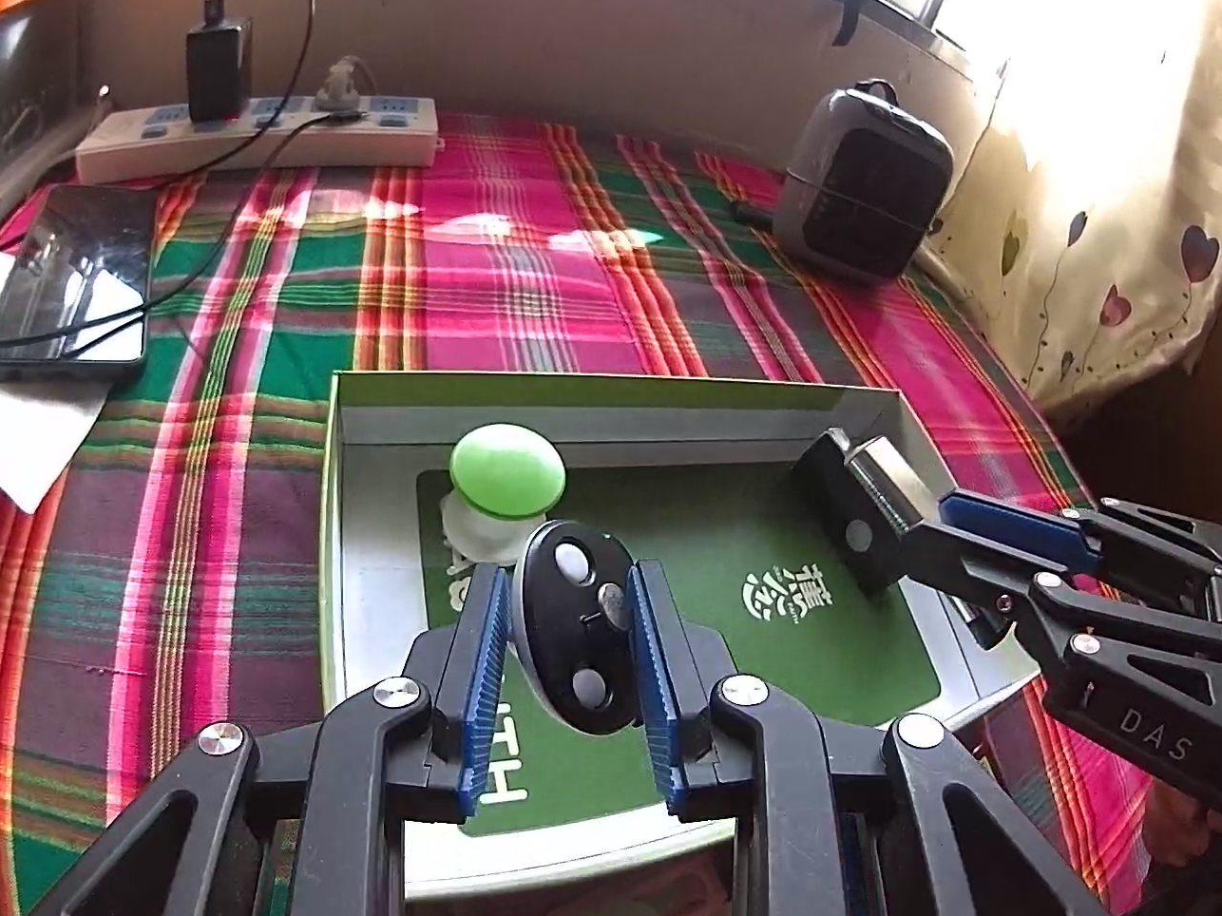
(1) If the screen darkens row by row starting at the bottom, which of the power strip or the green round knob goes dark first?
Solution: The green round knob
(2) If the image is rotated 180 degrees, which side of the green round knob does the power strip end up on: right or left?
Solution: Right
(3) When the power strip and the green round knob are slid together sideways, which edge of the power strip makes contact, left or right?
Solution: Right
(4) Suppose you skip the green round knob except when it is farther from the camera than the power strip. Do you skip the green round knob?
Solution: Yes
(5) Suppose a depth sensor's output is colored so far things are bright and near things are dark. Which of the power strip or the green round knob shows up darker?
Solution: The green round knob
